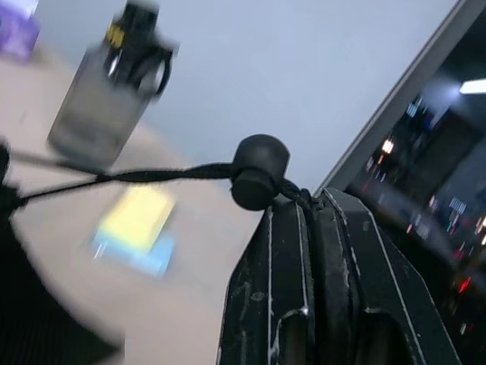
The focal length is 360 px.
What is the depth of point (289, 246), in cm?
6.8
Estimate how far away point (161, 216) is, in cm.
40.6
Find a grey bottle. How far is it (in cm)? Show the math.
Location: (113, 87)
Opposite edges: (82, 62), (146, 105)
Span in the image = sqrt((146 - 82)^2 + (105 - 62)^2) = 77 px
Actual span ≈ 8.5 cm
Distance from the camera = focal length * actual span / span in the image = 360 * 8.5 / 77 = 39.7 cm
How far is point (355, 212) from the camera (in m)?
0.079
